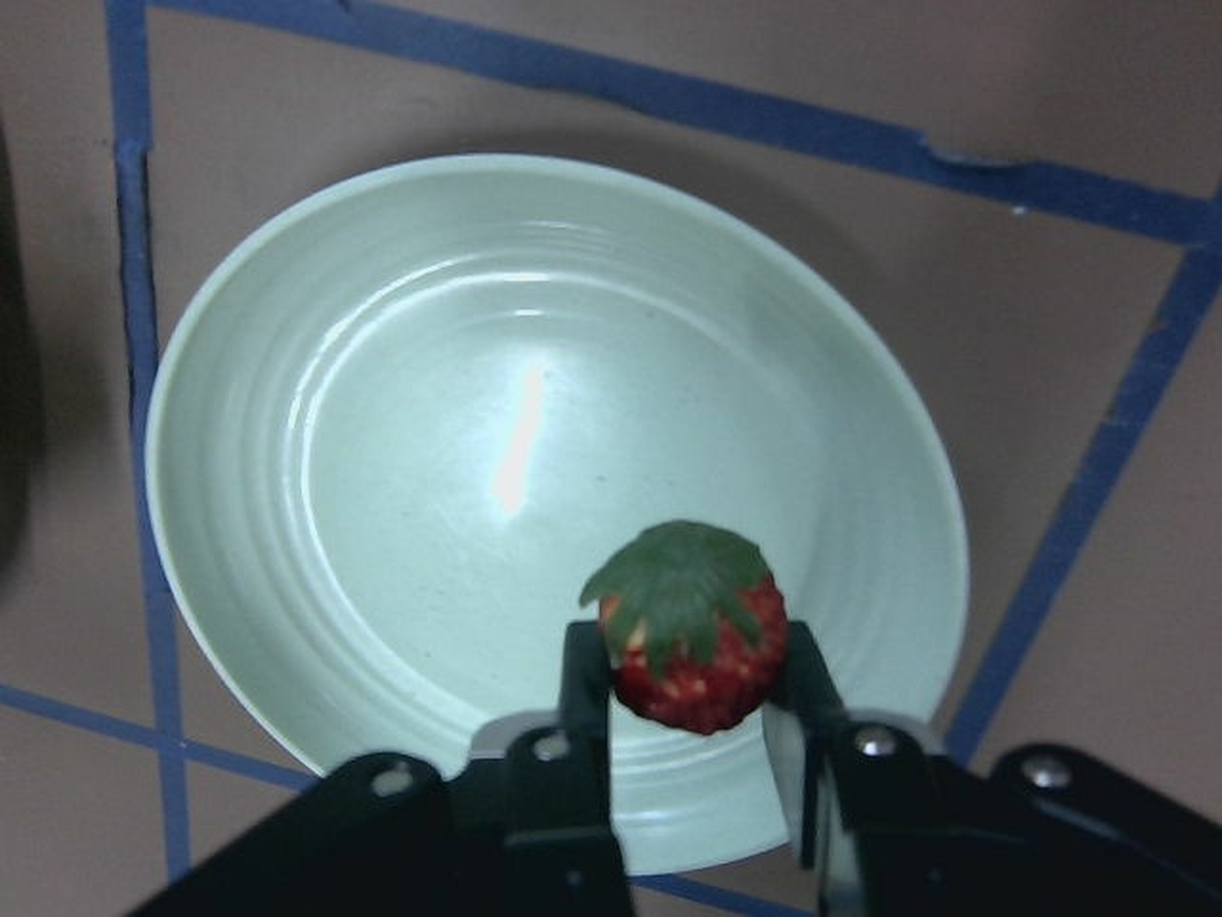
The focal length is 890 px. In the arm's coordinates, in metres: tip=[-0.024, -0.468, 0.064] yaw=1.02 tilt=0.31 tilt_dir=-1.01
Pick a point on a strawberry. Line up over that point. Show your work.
Strawberry: at (686, 627)
Spot straight below the gripper: (715, 490)
Error right in the image ≈ 0.002 m
Error up in the image ≈ 0.028 m, after correcting for the viewing angle (in raw pixels, the point is below the landing spot)
Image right, in the arm's axes = (cos(yaw), sin(yaw)) = (cos(1.02), sin(1.02)) = (0.523, 0.852)
Image up, in the arm's axes = (-sin(yaw), cos(yaw)) = (-0.852, 0.523)
Move = error right × image right + error up × image up = 0.002 × (0.523, 0.852) + 0.028 × (-0.852, 0.523) = (-0.023, 0.016) m
New position = tip + move = (-0.024, -0.468) + (-0.023, 0.016) = (-0.047, -0.452) m
Length of the move = √((-0.023)² + 0.016²) = 0.028 m
Lined up before the move (within 0.02 m)? 0.028 ≥ 0.02, so no
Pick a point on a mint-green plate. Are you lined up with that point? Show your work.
Mint-green plate: at (422, 478)
Spot straight below the gripper: (715, 490)
Error right in the image ≈ -0.074 m
Error up in the image ≈ -0.001 m
Image right, in the arm's axes = (cos(yaw), sin(yaw)) = (cos(1.02), sin(1.02)) = (0.523, 0.852)
Image up, in the arm's axes = (-sin(yaw), cos(yaw)) = (-0.852, 0.523)
Move = error right × image right + error up × image up = -0.074 × (0.523, 0.852) + (-0.001) × (-0.852, 0.523) = (-0.038, -0.064) m
New position = tip + move = (-0.024, -0.468) + (-0.038, -0.064) = (-0.062, -0.532) m
Length of the move = √((-0.038)² + (-0.064)²) = 0.074 m
Lined up (within 0.02 m)? 0.074 ≥ 0.02, so no
